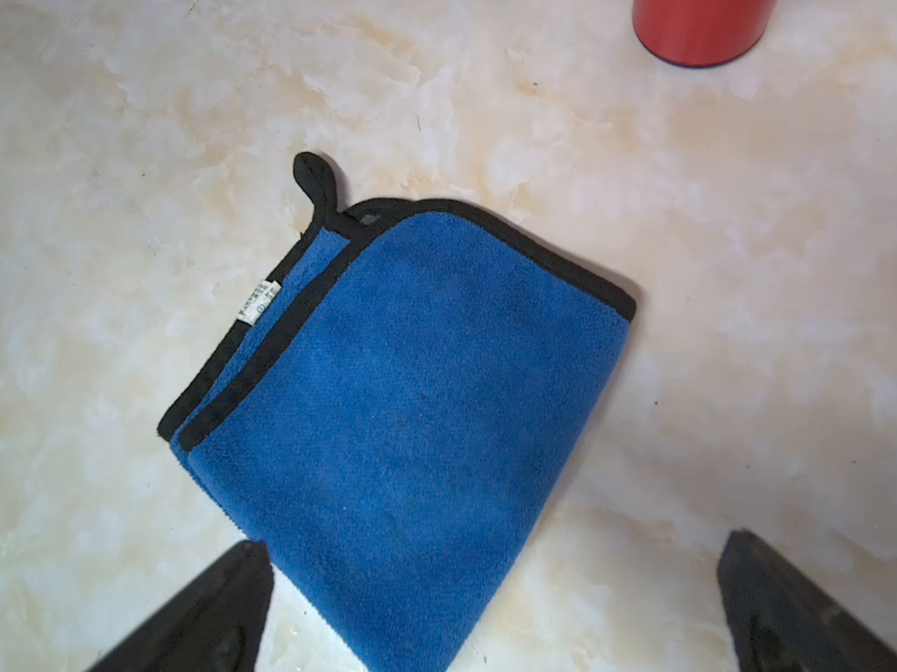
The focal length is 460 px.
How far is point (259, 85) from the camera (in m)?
0.316
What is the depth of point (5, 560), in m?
0.224
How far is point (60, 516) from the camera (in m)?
0.227
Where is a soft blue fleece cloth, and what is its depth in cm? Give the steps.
Location: (387, 456)
Opposite edges: (290, 578), (586, 292)
Span in pixels = √((586 - 290)² + (578 - 292)²) = 412 px
Physical span ≈ 17.0 cm
Distance = focal length × physical span / span in pixels = 460 × 17.0 / 412 = 19.0 cm
